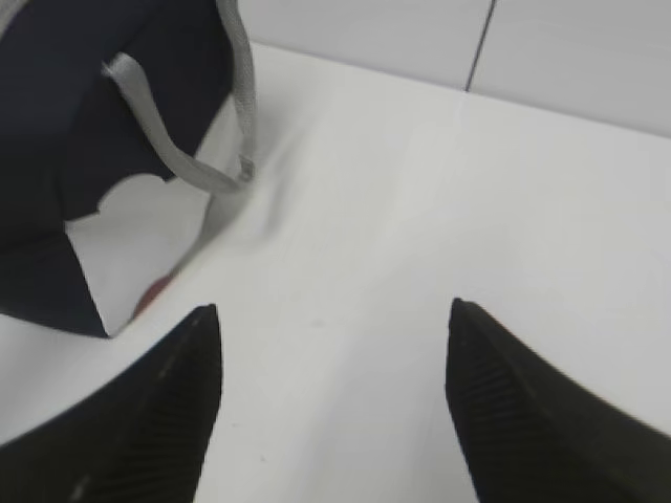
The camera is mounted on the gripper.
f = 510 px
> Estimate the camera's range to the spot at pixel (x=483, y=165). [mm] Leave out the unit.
482
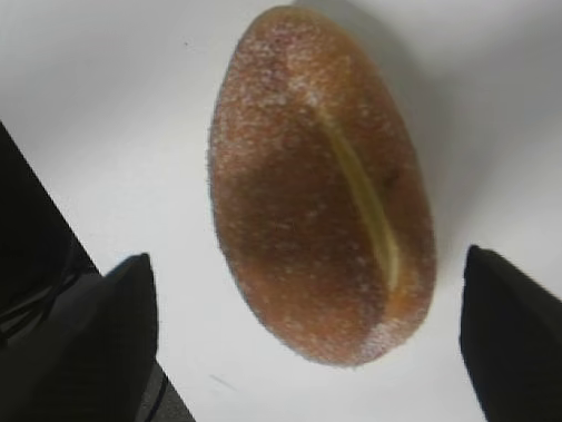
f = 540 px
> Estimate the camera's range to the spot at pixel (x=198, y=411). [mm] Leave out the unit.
259
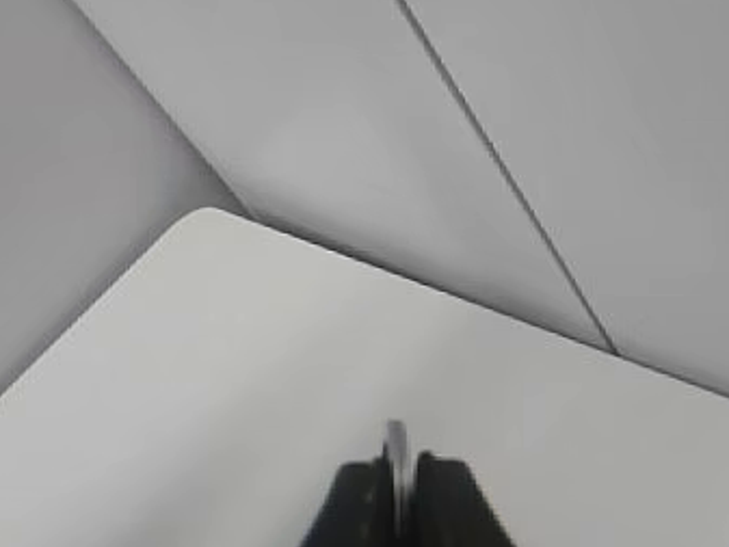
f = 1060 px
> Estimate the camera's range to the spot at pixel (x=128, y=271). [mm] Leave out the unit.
781
